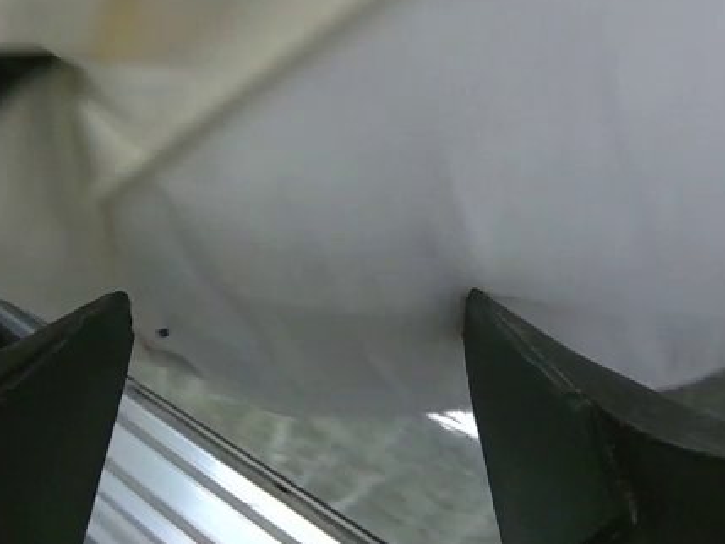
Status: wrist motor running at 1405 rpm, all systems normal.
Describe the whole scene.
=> A large, pale, softly creased surface that looks like cloth fills most of the view, between two dark gripper fingers. Below it are a ridged, silvery metal-like strip at the lower left and a mottled grey-green surface. Parts of the picture are blurry.
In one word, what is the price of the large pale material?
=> Unknown
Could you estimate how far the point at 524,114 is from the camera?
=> ~4.9 inches
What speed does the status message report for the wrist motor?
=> The wrist motor is reported to be running at 1405 rpm.
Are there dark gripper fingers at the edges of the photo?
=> Yes, there are.
